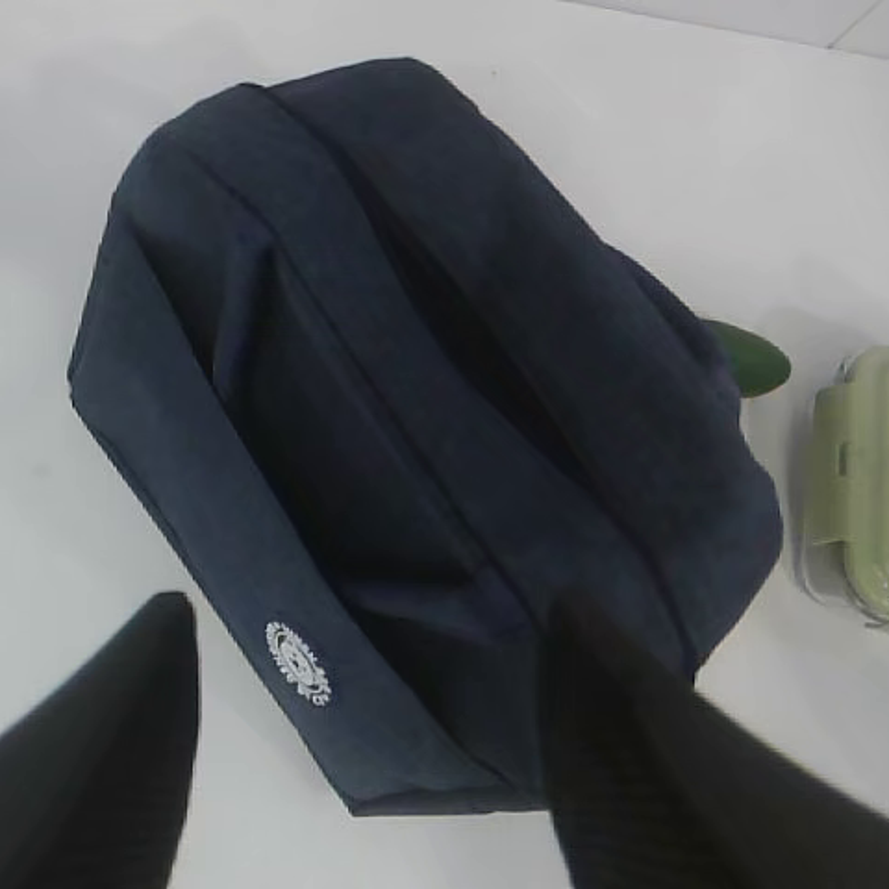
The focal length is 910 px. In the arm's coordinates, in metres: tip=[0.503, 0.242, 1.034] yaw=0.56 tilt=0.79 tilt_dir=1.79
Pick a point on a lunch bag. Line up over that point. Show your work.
Lunch bag: pixel (410, 410)
Spot straight below the gripper: (142, 729)
Offset right in the image ≈ 0.036 m
Offset up in the image ≈ 0.066 m
Image right, in the arm's axes = (cos(yaw), sin(yaw)) = (cos(0.56), sin(0.56)) = (0.847, 0.531)
Image up, in the arm's axes = (-sin(yaw), cos(yaw)) = (-0.531, 0.847)
Move = offset right · image right + offset up · image up = 0.036 · (0.847, 0.531) + 0.066 · (-0.531, 0.847) = (-0.005, 0.075) m
Target = tip + move = (0.503, 0.242) + (-0.005, 0.075) = (0.498, 0.317) m
Length of the move = √((-0.005)² + 0.075²) = 0.075 m
Lined up to begin with (within 0.02 m)? 0.075 ≥ 0.02, so no
